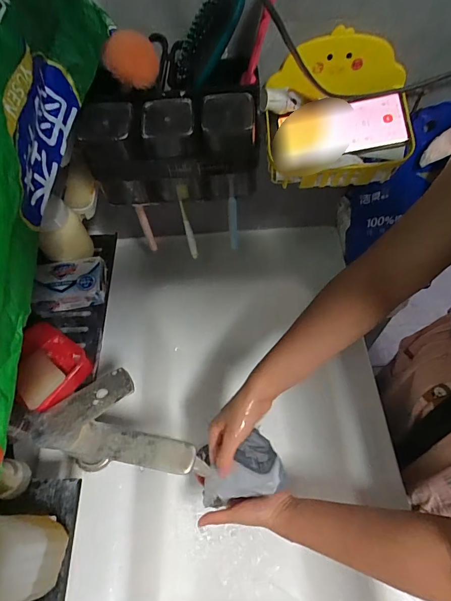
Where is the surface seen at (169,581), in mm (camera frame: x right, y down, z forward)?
(-83, 419, 551)

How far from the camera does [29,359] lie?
0.445 m

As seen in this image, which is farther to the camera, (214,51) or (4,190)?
(214,51)

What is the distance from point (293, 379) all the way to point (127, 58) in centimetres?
41.7

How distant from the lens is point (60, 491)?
39.0cm

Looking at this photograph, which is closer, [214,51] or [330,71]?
[214,51]

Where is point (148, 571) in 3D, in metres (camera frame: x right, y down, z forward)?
(-0.115, 0.405, 0.553)

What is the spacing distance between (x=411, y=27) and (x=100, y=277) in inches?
19.28

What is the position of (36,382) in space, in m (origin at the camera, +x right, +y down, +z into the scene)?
(-0.214, 0.093, 0.420)

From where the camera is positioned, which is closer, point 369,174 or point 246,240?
point 369,174

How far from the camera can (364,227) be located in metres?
0.651

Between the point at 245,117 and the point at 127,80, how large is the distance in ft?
0.453

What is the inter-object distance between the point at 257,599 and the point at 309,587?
78mm

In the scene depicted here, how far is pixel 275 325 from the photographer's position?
0.732 metres

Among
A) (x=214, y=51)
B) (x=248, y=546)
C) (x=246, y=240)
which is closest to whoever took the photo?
(x=214, y=51)

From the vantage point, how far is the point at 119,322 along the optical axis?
673 millimetres

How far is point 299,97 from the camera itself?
508 millimetres

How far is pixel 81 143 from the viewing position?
16.86 inches

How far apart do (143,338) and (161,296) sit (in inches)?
3.28

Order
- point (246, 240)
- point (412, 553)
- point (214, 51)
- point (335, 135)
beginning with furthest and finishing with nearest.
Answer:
point (246, 240) → point (335, 135) → point (214, 51) → point (412, 553)

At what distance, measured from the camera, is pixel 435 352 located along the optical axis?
505mm

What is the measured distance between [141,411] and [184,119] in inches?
19.34

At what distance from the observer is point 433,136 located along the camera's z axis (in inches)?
22.19
